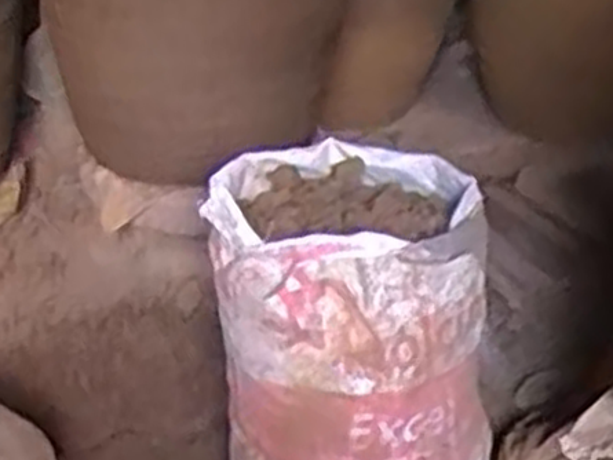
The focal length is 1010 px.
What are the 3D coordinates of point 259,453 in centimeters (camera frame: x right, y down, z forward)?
(-5.0, 24.1, 107.5)

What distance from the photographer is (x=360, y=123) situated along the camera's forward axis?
1.80 m

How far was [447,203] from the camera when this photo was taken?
107.5 centimetres

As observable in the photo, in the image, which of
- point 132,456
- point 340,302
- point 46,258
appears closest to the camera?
point 340,302

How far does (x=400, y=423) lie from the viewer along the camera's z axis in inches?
39.99

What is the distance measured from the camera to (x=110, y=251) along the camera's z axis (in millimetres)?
1589

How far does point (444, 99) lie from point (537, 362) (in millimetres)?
842

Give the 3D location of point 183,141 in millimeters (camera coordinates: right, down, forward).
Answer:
(-177, -128, 1451)

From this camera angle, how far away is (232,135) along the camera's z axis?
1.43 m

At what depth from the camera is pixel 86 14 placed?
4.234ft

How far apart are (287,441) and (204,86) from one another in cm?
54.7

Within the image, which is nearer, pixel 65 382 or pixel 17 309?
pixel 65 382

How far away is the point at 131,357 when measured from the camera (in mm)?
1438

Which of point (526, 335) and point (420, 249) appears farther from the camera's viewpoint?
point (526, 335)

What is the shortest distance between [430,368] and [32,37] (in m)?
0.98

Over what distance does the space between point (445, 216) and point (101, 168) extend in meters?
0.55

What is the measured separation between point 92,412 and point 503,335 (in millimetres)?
560

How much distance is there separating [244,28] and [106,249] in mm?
469

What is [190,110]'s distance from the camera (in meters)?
1.41

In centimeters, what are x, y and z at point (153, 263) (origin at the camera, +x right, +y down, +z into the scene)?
(-22.6, 5.0, 147.4)

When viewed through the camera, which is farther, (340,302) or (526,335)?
(526,335)

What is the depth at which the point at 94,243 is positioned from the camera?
159.4 centimetres

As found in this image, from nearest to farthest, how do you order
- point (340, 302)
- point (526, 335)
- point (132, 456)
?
point (340, 302), point (132, 456), point (526, 335)
